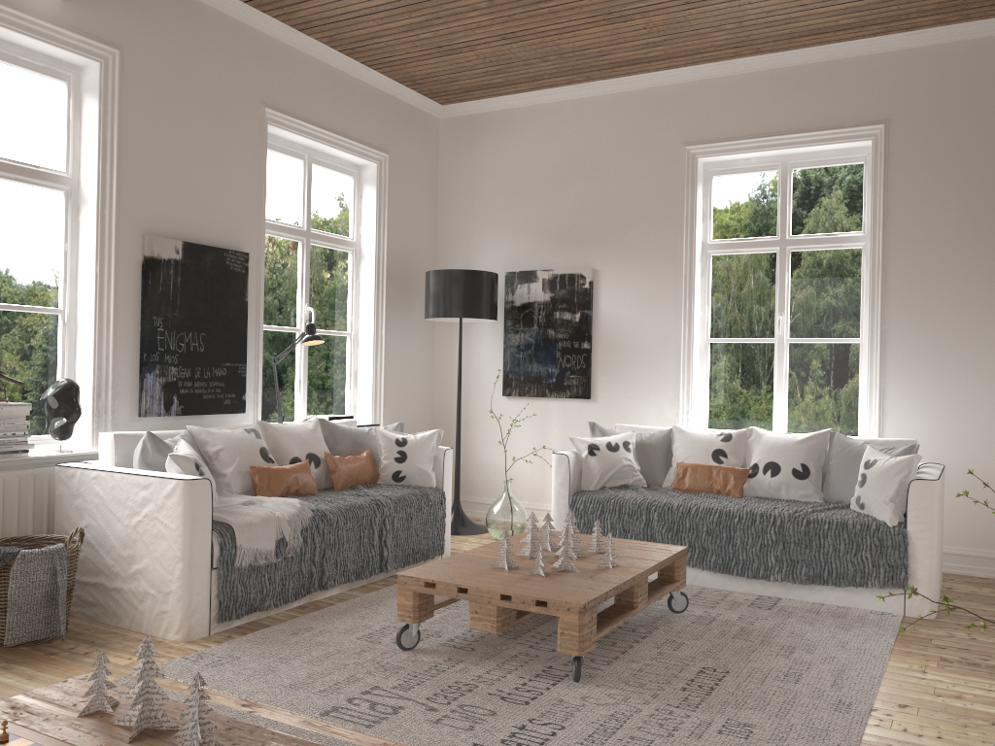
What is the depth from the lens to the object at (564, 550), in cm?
341.9
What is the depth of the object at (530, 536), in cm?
365.3
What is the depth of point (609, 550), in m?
3.454
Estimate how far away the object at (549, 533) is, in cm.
380.9
